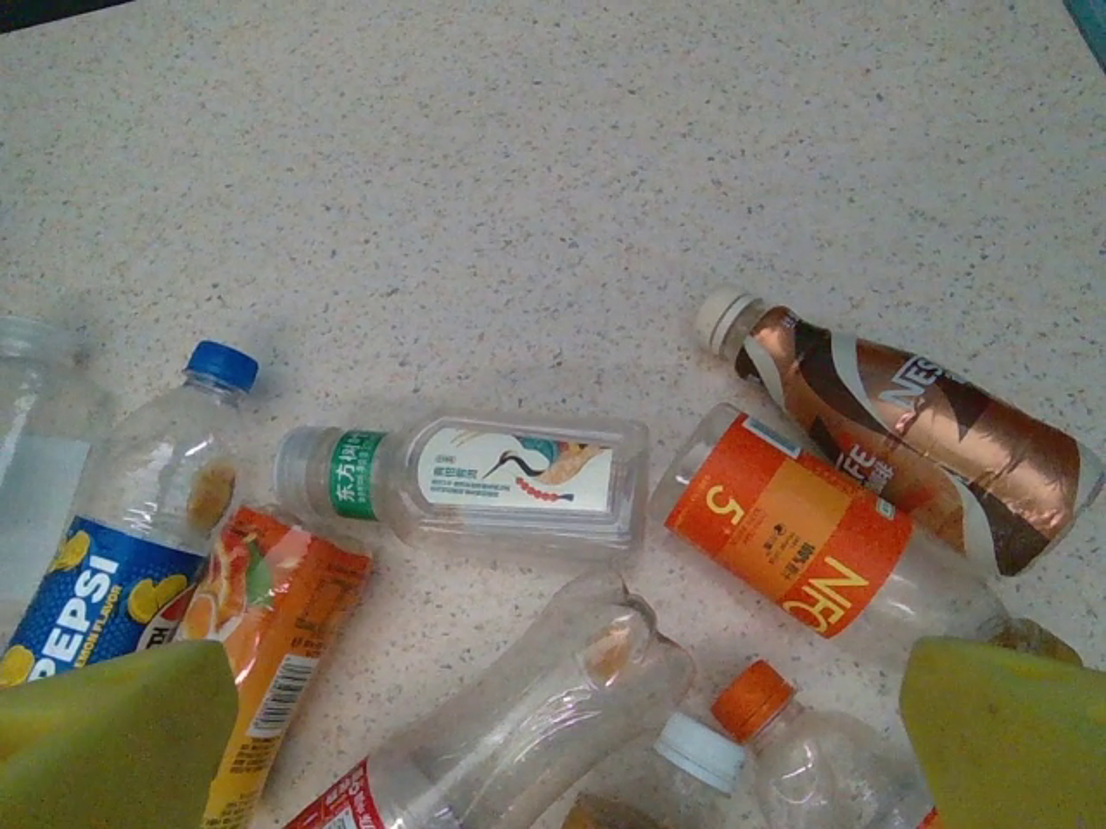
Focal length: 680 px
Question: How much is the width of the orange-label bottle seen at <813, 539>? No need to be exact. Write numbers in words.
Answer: Three inches

